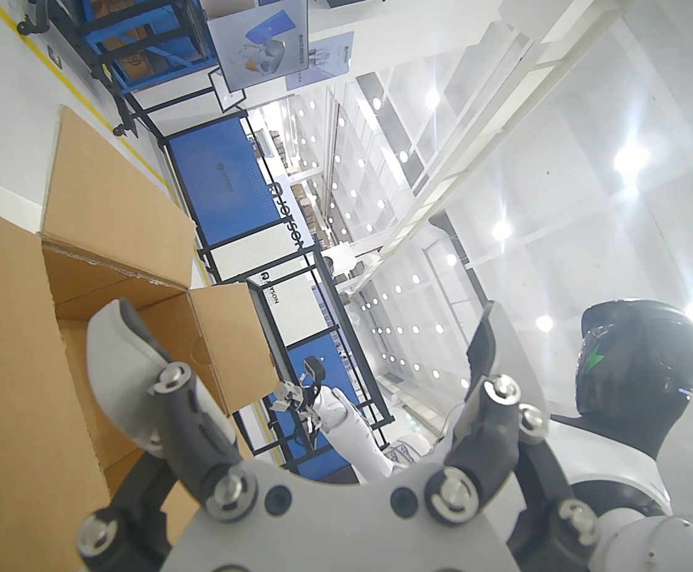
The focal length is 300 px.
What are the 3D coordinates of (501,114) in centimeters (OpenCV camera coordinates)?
(225.9, -249.7, 425.7)

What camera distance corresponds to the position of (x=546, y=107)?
425.4 centimetres

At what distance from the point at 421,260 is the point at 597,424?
6327mm

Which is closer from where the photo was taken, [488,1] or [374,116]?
[488,1]

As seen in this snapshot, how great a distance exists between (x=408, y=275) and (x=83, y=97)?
598.7 cm

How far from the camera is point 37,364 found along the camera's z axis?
161 millimetres

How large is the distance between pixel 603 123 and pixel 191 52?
5.070m

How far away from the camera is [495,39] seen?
409.9cm

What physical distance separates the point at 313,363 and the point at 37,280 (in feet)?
1.930

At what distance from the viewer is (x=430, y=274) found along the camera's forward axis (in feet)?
21.277

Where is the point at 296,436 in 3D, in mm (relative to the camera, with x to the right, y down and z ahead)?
(-254, 763, 1469)

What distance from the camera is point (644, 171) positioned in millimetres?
3769

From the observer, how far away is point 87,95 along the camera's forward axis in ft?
6.639

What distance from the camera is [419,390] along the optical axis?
655.6 cm

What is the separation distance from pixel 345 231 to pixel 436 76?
126.55 inches

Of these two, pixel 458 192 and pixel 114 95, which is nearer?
pixel 114 95

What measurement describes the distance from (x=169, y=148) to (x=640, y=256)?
20.131 feet

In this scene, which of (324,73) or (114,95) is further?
(324,73)

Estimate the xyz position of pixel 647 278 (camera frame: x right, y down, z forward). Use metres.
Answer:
(4.015, -0.109, 3.731)

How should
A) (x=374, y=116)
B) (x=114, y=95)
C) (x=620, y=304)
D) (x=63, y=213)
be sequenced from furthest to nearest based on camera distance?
(x=374, y=116), (x=114, y=95), (x=620, y=304), (x=63, y=213)

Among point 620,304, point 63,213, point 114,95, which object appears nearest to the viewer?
point 63,213

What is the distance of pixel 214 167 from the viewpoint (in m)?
3.421

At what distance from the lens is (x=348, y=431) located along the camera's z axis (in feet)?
2.599
